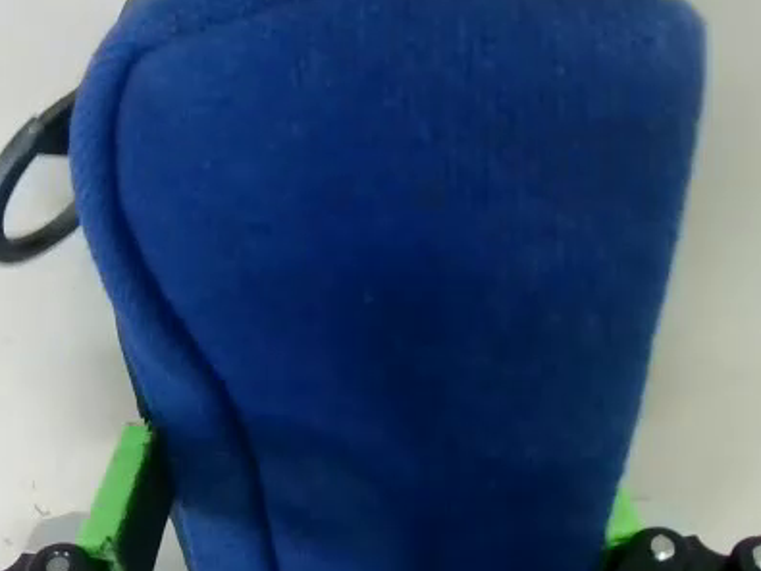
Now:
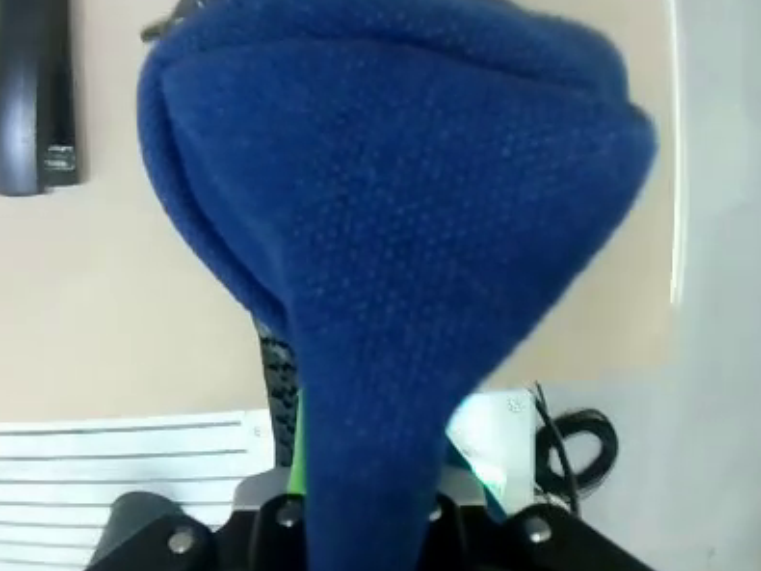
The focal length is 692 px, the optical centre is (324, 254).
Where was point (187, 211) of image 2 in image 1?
on the gripper
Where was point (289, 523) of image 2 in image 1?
on the gripper
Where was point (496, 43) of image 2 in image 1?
on the gripper
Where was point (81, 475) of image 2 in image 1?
out of view
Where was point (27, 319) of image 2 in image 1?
out of view
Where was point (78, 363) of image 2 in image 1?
out of view
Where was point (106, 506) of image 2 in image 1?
out of view
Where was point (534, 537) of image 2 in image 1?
on the gripper
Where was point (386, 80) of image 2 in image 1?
on the gripper
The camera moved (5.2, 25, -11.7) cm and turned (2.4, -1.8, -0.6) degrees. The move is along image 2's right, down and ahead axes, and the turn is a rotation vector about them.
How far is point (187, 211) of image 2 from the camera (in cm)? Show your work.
Match in image 1: it moves with the camera, so can't triangulate
Depth by eye ≈ 9.1 cm
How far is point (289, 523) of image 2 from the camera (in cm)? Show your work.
Match in image 1: it moves with the camera, so can't triangulate
Depth by eye ≈ 10.0 cm
